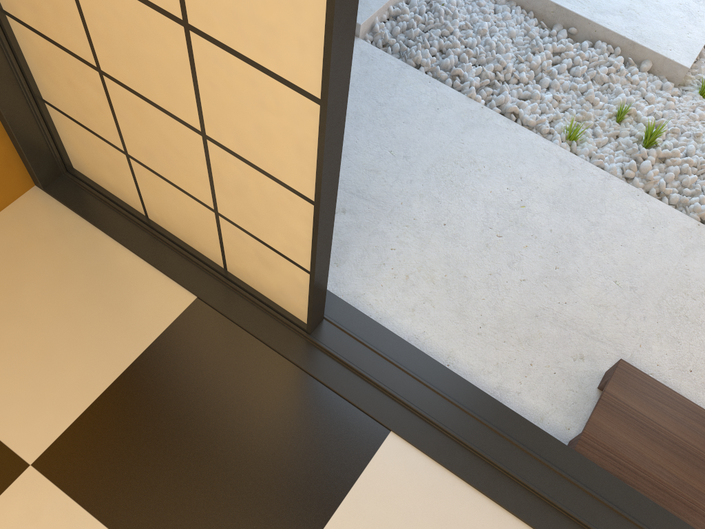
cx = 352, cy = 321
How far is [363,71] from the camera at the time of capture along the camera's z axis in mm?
2428

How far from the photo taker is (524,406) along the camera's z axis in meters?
1.81

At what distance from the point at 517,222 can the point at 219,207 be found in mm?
1115

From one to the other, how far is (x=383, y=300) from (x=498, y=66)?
4.06 ft

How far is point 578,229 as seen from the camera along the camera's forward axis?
2149 mm

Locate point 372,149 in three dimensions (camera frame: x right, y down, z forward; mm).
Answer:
(72, -636, 2236)

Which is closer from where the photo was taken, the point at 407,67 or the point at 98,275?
the point at 98,275

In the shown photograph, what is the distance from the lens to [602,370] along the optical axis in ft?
6.20

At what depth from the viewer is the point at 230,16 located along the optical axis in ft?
3.21

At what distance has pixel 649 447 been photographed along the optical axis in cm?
167

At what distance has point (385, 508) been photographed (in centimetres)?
150

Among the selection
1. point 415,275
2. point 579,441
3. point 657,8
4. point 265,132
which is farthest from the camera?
point 657,8

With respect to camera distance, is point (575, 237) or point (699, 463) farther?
point (575, 237)

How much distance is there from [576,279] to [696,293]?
0.42m

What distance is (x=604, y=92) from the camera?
2.56 m

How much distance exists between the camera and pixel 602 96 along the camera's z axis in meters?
2.49

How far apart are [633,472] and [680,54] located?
1.92m

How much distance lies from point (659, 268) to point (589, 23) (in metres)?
1.24

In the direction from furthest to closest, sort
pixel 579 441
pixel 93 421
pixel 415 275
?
pixel 415 275, pixel 579 441, pixel 93 421

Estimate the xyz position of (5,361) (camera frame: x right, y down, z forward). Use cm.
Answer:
(-91, 10, 158)

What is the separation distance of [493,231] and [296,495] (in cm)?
115

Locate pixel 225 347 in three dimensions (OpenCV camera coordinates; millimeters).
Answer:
(-347, 70, 1661)

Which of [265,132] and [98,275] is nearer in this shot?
[265,132]
